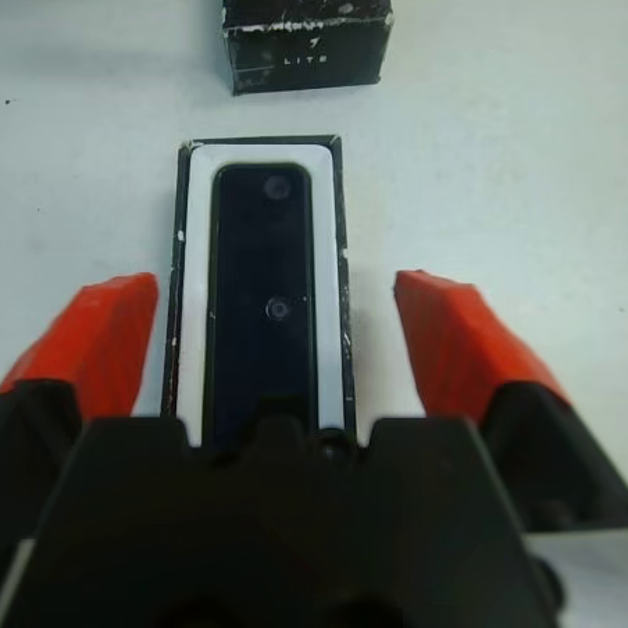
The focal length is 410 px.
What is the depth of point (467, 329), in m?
0.086
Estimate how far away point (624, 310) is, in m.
0.126
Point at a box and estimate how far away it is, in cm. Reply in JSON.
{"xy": [307, 24], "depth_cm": 12.7}
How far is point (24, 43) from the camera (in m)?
0.162
